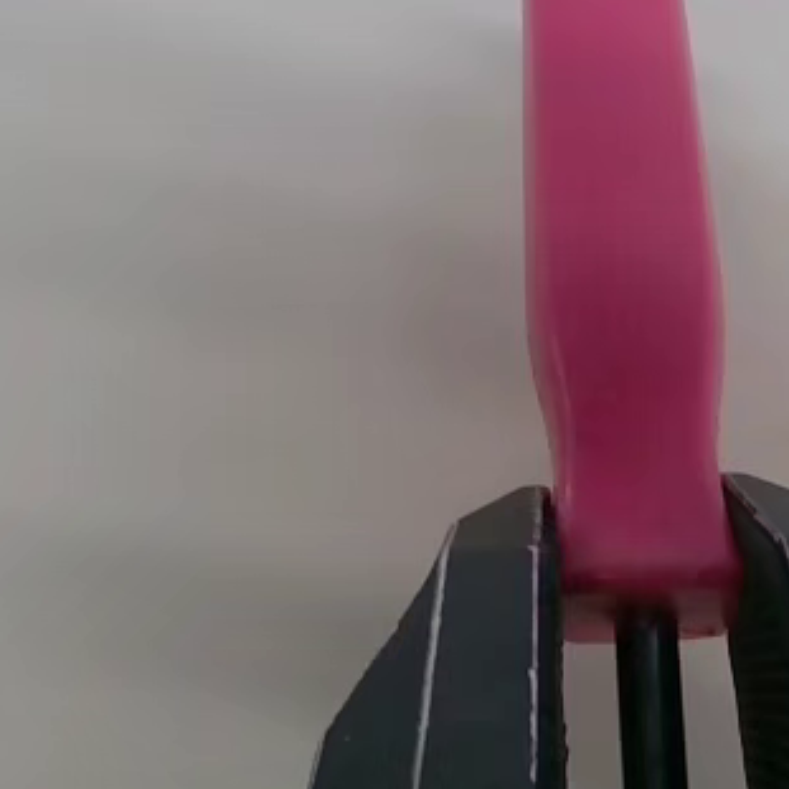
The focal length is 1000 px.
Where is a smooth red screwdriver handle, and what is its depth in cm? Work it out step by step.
Pixel: (622, 293)
Edges: (529, 291), (719, 279)
Size in pixels = sqrt((719 - 529)^2 + (291 - 279)^2) = 190 px
Real size ≈ 1.9 cm
Depth = focal length * real size / size in pixels = 1000 * 1.9 / 190 = 10.0 cm
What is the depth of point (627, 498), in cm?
8.9
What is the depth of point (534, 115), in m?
0.109
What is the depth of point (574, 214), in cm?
10.1
